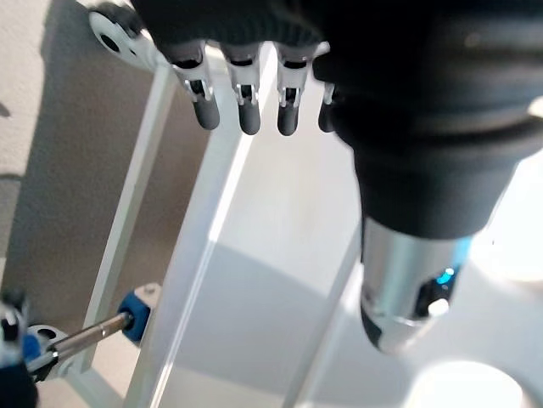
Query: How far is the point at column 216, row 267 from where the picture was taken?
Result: 25.2cm.
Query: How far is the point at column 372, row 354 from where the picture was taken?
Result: 20.8cm.
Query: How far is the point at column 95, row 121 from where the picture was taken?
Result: 64.3cm.
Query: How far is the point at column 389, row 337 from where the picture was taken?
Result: 8.4cm.
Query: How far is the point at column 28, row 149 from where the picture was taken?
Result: 54.9cm.
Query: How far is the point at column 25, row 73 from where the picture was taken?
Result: 49.9cm.
